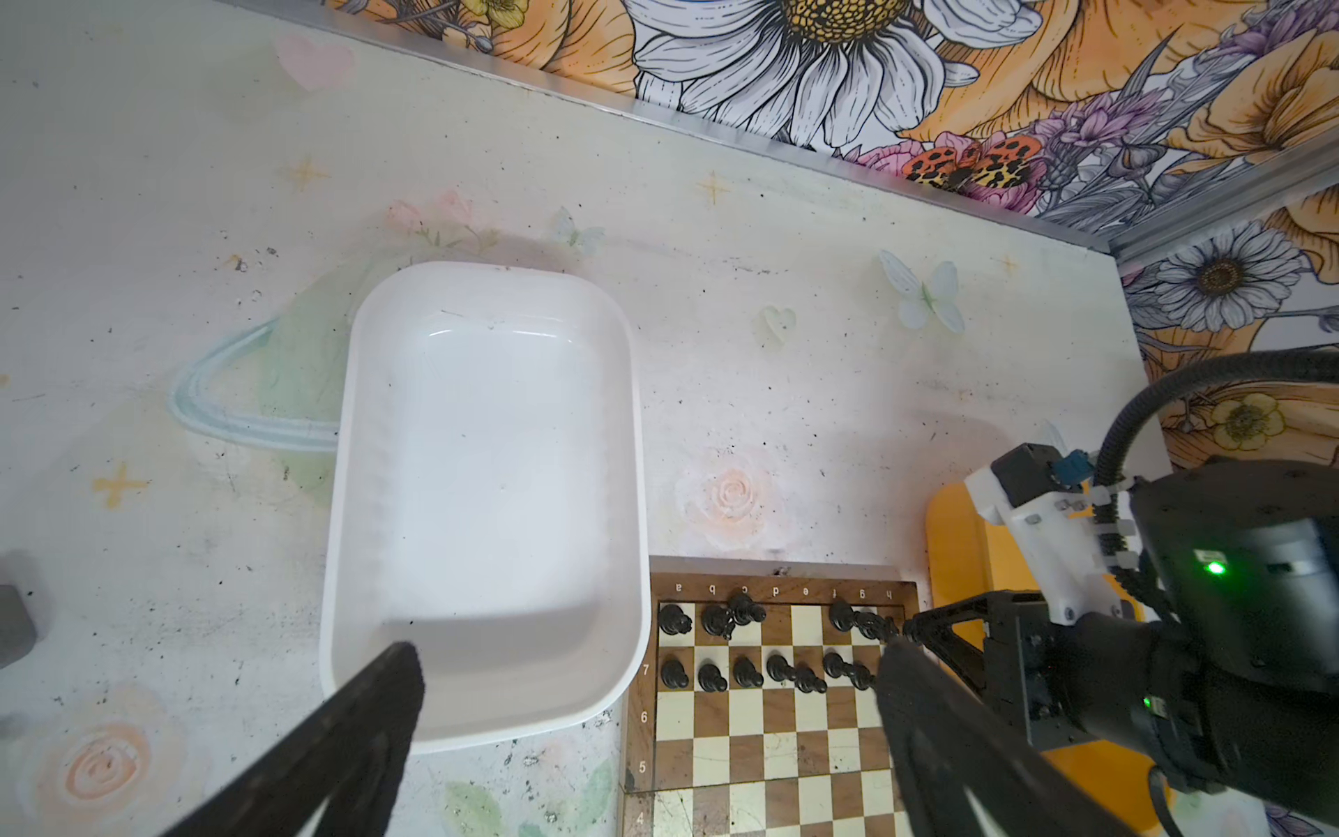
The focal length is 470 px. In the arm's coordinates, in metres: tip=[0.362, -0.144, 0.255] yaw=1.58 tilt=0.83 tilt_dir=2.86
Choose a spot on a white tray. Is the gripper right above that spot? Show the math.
White tray: at (478, 471)
Where the gripper would land: (543, 602)
Error right in the picture ≈ -0.048 m
Error up in the picture ≈ 0.079 m
Picture right, in the arm's axes = (cos(yaw), sin(yaw)) = (cos(1.58), sin(1.58)) = (-0.009, 1.000)
Picture up, in the arm's axes = (-sin(yaw), cos(yaw)) = (-1.000, -0.009)
Move = error right × picture right + error up × picture up = -0.048 × (-0.009, 1.000) + 0.079 × (-1.000, -0.009) = (-0.079, -0.049) m
Goal = tip + move = (0.362, -0.144) + (-0.079, -0.049) = (0.283, -0.193) m
Length of the move = √((-0.079)² + (-0.049)²) = 0.093 m
Lined up (within 0.02 m)? 0.093 ≥ 0.02, so no
